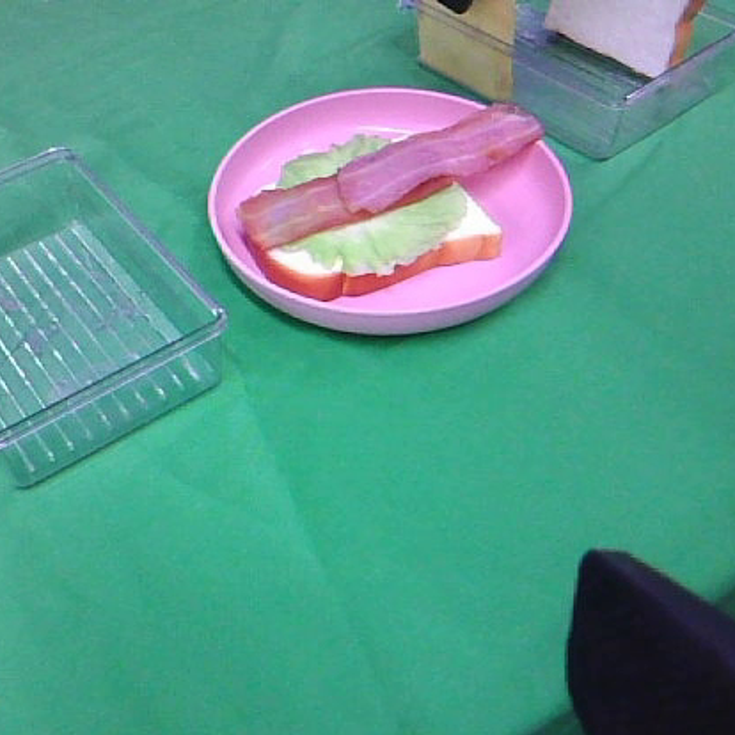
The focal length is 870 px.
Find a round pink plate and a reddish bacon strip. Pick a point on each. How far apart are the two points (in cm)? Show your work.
Round pink plate: pixel (528, 194), depth ≈ 53.3 cm
Reddish bacon strip: pixel (421, 164), depth ≈ 52.3 cm
Difference across the image ≈ 6.8 cm
Depth difference = 53.3 − 52.3 = 1.0 cm
Total distance = √(difference across the image² + depth difference²) = √(6.8² + 1.0²) = 6.9 cm
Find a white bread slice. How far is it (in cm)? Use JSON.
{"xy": [645, 34], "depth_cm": 60.8}
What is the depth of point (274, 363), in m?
0.48
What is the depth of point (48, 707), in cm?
36.5
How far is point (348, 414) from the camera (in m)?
0.45
